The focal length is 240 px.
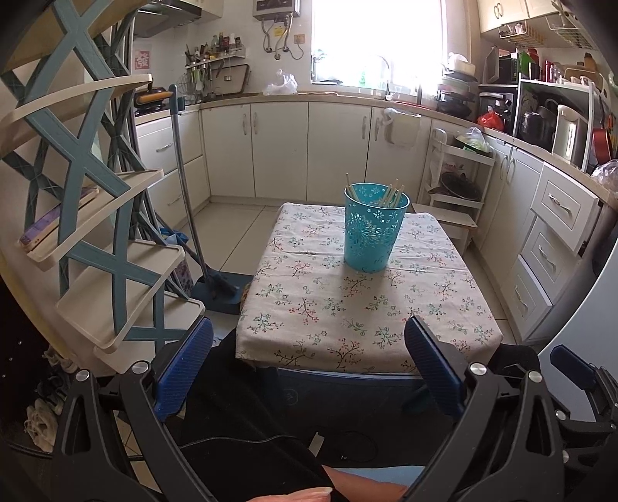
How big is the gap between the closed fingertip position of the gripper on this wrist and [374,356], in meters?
0.268

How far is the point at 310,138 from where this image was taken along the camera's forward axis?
4.461 feet

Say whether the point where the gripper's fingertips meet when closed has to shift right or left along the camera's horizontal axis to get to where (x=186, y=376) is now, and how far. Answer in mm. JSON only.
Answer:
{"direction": "left", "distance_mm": 49}

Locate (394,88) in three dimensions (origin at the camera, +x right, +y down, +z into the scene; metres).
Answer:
(0.699, -1.318, 1.505)

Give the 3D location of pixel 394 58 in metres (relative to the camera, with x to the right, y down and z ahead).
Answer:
(0.701, -1.553, 1.359)

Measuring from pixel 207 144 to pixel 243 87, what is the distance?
0.634 meters

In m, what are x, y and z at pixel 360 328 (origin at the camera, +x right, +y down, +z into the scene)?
(0.091, 0.132, 0.384)

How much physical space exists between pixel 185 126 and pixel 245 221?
76.8cm

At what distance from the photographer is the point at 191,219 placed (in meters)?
0.679

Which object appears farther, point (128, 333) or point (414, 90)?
point (414, 90)

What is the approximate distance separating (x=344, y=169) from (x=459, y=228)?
2.581ft

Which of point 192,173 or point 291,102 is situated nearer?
point 291,102

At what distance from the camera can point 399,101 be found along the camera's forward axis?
1452 millimetres

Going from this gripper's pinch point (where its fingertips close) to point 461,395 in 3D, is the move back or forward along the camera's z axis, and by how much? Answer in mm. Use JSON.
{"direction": "back", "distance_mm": 72}

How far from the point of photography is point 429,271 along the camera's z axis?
1.677ft

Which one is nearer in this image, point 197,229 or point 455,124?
point 455,124

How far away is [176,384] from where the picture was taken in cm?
7.0

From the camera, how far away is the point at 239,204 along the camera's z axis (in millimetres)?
1725

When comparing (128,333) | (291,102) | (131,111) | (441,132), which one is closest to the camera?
(128,333)

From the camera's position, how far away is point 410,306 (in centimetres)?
42.5

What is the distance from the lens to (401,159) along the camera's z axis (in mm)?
1319

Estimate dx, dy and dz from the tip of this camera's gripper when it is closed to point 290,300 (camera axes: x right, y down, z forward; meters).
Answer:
(-0.031, 0.055, 0.302)

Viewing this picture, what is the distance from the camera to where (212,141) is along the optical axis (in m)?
1.444

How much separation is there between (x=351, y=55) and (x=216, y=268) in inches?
73.17

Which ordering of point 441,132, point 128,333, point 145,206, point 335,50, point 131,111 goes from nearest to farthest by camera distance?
point 128,333 → point 131,111 → point 145,206 → point 441,132 → point 335,50

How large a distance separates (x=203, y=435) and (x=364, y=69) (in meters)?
2.178

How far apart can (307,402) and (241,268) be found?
750mm
